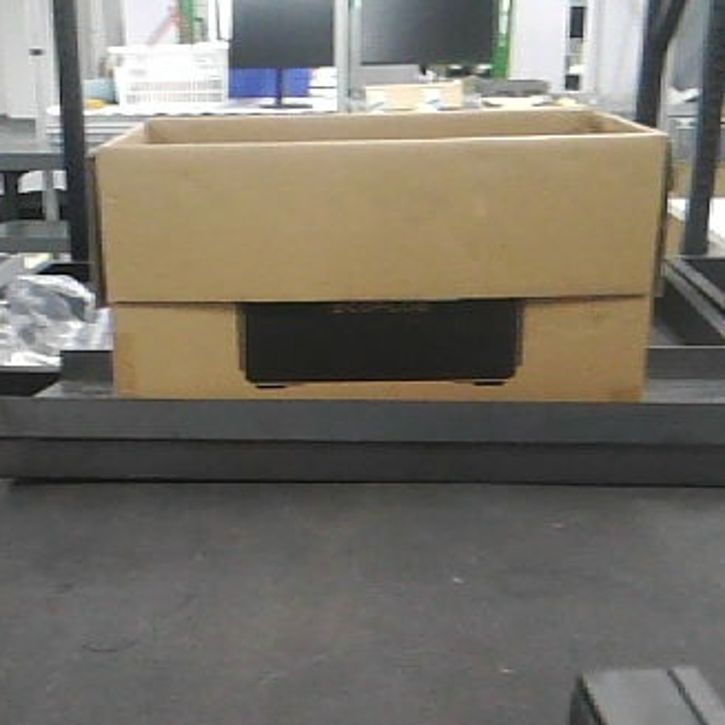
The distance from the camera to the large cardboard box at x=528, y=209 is 89.1 centimetres.
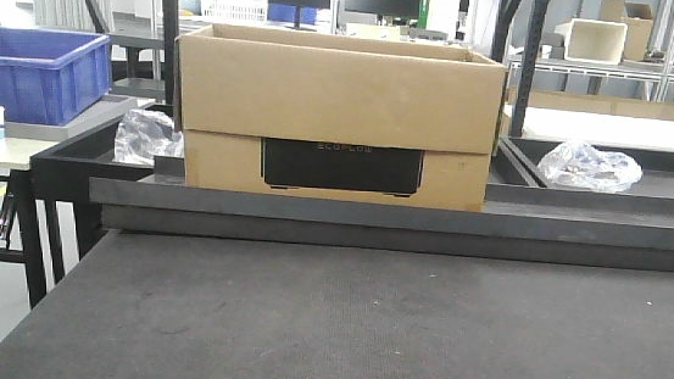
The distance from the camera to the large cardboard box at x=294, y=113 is 86.1 centimetres.
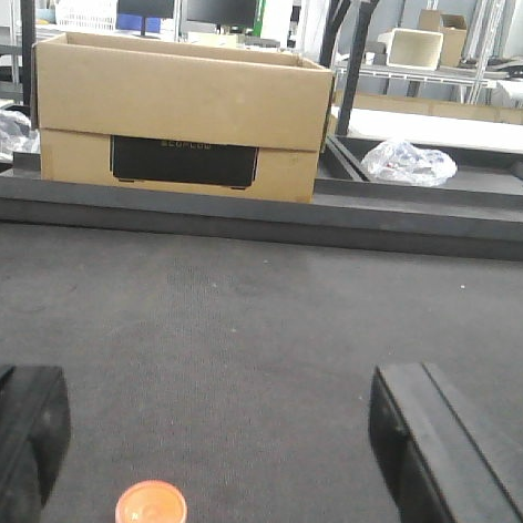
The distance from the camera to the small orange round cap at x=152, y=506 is 35.8 centimetres.
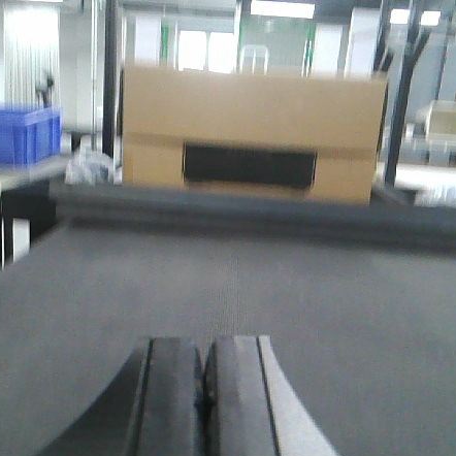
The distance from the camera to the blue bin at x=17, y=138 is 149.9 centimetres.
